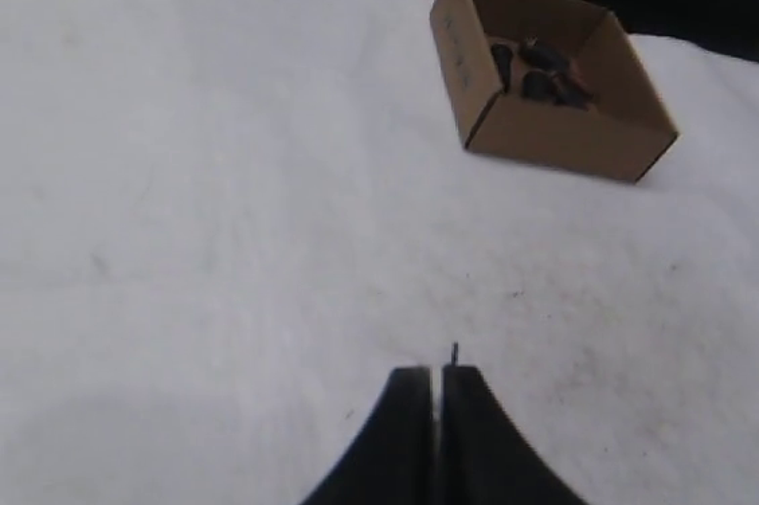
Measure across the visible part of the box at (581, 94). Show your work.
True size ≈ 18.4 cm
Endpoints: (436, 45), (676, 127)
Size in the image = √((676 - 436)² + (127 - 45)²) = 254 px
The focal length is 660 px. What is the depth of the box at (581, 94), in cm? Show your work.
Depth = focal length · true size / size in the image = 660 · 18.4 / 254 = 47.8 cm
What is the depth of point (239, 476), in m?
0.250
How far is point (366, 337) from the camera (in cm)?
31.1
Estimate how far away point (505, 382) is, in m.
0.327
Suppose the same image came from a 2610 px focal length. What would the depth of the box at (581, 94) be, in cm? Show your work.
Depth = focal length · true size / size in the image = 2610 · 18.4 / 254 = 189.1 cm
